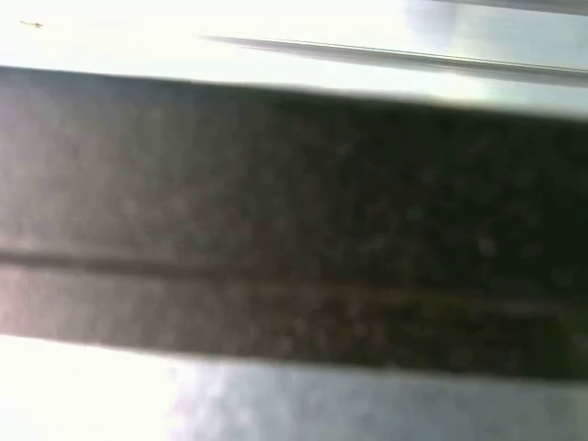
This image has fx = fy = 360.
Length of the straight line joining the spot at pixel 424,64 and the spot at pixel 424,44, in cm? 1 cm
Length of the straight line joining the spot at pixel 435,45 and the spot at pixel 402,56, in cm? 2 cm
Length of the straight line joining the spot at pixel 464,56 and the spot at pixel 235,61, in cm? 12 cm
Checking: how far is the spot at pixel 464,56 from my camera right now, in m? 0.19 m
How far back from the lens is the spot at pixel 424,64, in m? 0.19 m
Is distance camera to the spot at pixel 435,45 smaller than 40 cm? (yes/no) yes
